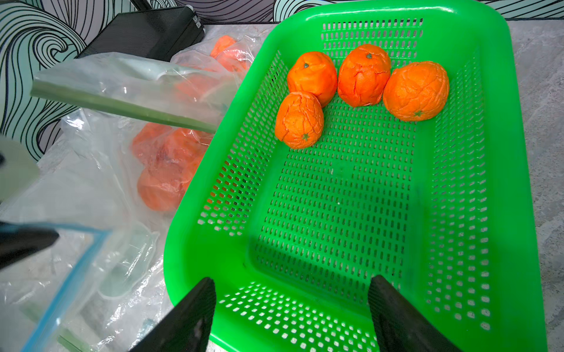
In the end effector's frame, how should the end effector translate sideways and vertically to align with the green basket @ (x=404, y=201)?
Right 0.138 m and down 0.045 m

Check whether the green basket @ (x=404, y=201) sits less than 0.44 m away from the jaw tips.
Yes

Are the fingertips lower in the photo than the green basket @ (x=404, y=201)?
Yes

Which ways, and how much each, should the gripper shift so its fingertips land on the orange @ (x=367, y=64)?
Right 0.101 m, up 0.092 m and forward 0.229 m

